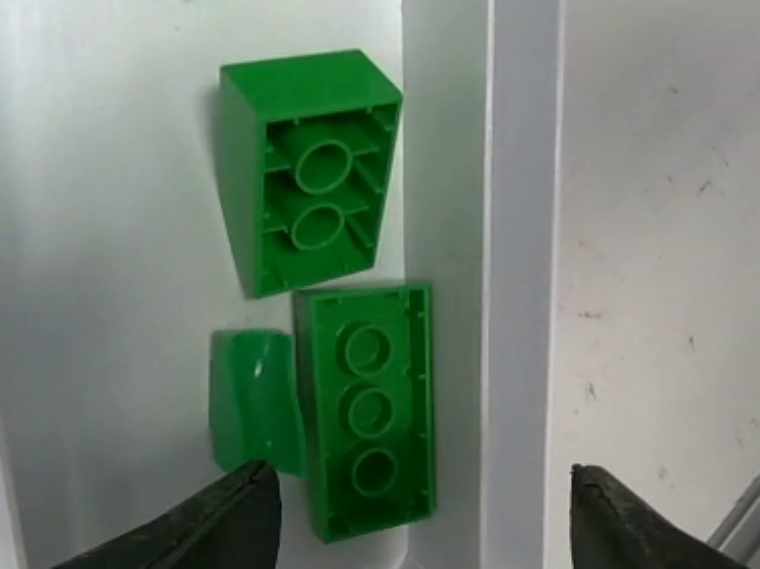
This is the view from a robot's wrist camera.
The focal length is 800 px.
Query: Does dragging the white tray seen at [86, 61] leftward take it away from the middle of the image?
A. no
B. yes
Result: B
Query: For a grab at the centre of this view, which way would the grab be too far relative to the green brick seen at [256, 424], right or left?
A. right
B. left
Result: A
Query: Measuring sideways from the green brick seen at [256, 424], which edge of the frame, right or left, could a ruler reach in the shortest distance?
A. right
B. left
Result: B
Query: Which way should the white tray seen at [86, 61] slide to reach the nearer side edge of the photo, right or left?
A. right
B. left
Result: B
